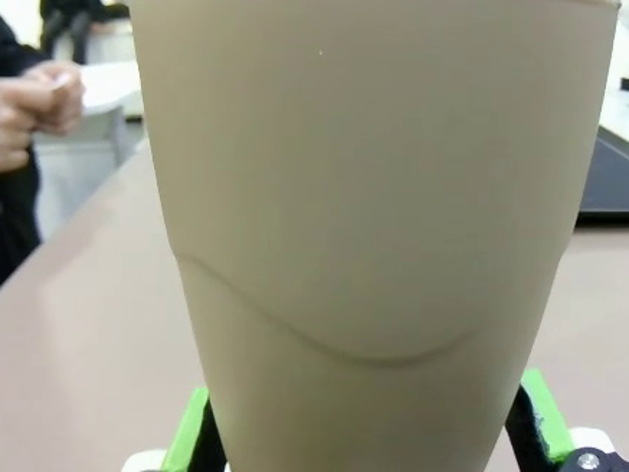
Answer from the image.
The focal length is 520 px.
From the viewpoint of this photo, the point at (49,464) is 6.7 inches away.
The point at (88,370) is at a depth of 8.8 inches.
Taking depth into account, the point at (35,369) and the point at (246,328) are 7.8 inches apart.
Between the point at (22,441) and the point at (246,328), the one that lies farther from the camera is the point at (22,441).
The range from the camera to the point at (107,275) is 11.9 inches.
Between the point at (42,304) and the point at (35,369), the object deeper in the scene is the point at (42,304).
